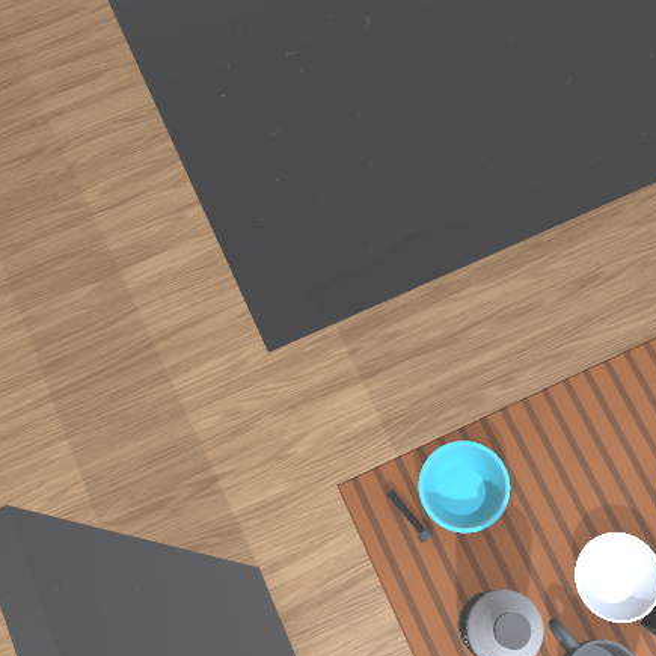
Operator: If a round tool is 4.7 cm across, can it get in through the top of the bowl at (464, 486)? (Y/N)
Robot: Y
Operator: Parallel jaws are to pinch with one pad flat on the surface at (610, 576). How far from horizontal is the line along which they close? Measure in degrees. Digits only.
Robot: 90
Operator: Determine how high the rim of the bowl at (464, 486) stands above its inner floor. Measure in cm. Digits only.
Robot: 3.6
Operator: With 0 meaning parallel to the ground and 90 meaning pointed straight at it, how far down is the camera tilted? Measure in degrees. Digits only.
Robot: 73
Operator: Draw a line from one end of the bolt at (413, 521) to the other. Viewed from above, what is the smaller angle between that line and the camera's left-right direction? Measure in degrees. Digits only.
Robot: 51
